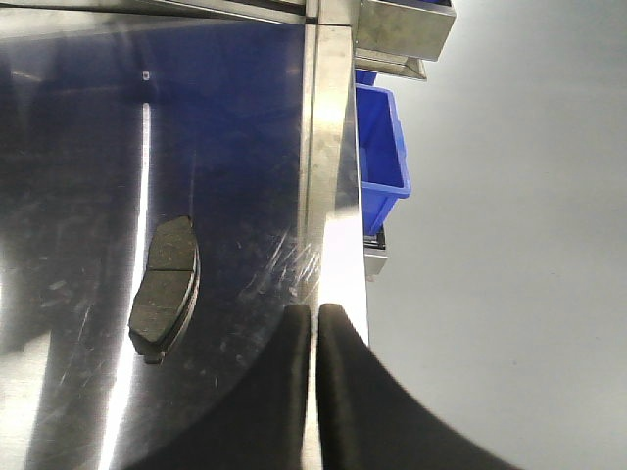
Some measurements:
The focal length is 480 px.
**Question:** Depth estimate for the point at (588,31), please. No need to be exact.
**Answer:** 2.2 meters

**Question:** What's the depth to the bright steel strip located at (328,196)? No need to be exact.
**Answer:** 0.4 meters

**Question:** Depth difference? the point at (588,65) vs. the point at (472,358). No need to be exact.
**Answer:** 0.9 meters

